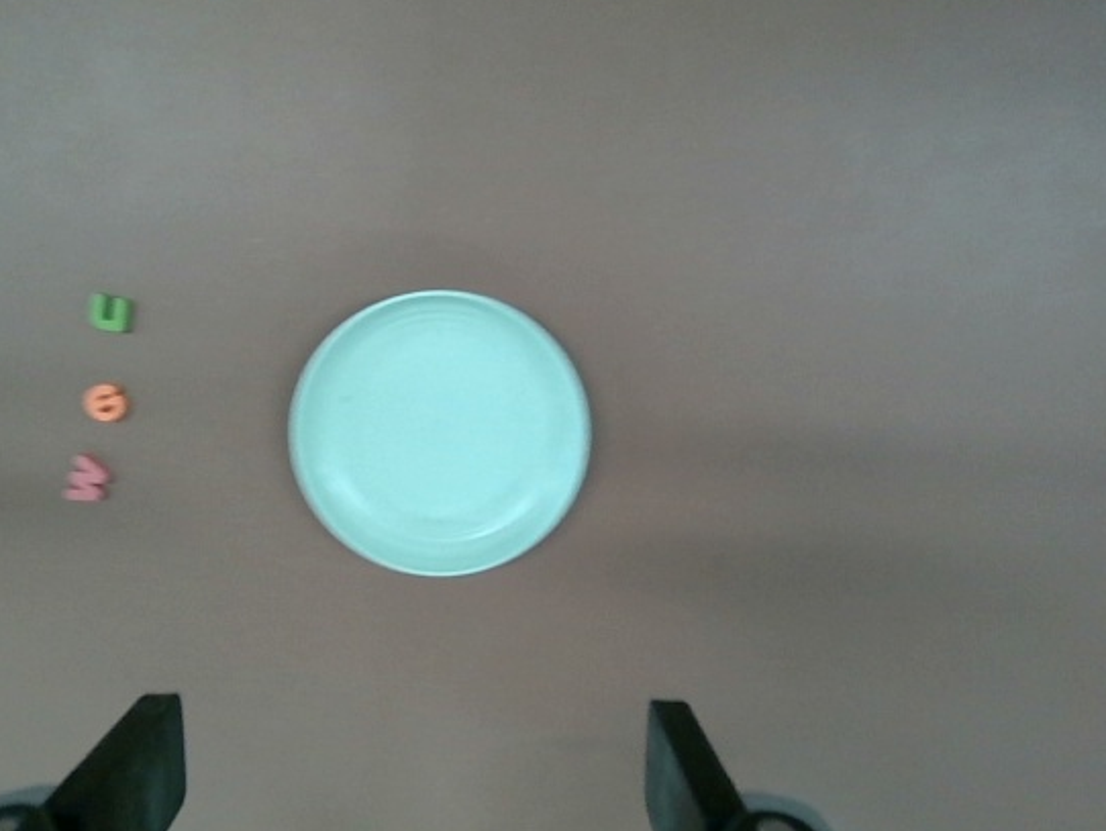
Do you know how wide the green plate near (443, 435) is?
Probably around 20.4 cm.

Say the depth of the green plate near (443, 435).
The green plate near (443, 435) sits about 55.4 cm away.

